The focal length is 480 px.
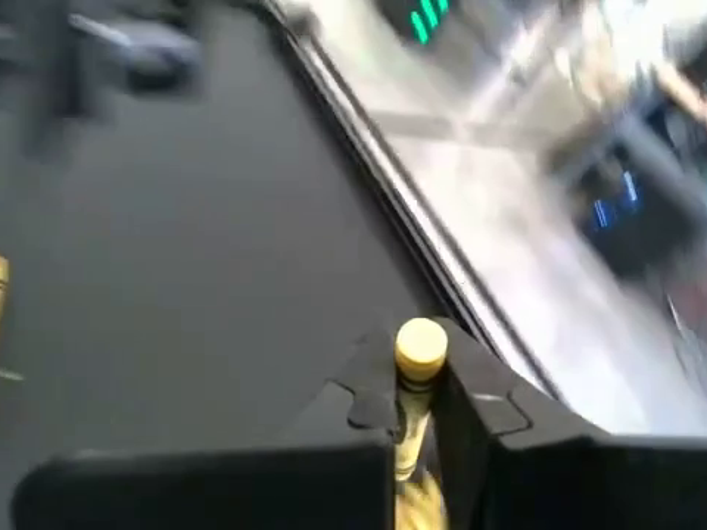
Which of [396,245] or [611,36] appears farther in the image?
[611,36]

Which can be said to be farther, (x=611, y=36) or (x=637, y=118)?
(x=611, y=36)

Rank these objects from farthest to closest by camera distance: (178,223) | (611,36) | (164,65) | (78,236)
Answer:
(611,36) > (178,223) > (78,236) > (164,65)

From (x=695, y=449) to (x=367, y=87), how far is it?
8.800ft

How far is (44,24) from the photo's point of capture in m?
0.159

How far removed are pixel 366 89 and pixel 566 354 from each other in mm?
1632

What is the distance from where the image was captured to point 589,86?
3.043 meters

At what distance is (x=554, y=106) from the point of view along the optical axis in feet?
10.444

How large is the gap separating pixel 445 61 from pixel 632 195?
155.0 centimetres

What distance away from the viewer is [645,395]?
207.8 cm

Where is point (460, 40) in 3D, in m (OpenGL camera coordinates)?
(0.790, 1.657, -3.498)

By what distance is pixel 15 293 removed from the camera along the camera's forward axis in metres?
0.275

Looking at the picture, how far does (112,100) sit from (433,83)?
288.1 centimetres

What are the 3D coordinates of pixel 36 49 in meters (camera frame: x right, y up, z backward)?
(-0.104, 0.071, -0.160)

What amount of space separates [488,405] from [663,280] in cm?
315.4

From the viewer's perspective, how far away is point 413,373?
85 millimetres

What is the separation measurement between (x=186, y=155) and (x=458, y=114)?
8.936 feet

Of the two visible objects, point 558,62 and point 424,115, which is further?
point 558,62

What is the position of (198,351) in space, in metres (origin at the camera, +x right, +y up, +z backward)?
(-0.097, -0.054, -0.304)

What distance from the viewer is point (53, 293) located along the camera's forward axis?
0.935 ft

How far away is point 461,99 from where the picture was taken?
3.051 meters

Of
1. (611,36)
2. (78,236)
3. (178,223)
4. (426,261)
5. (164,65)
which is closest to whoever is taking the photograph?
(164,65)

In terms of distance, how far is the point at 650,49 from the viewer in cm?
279.2
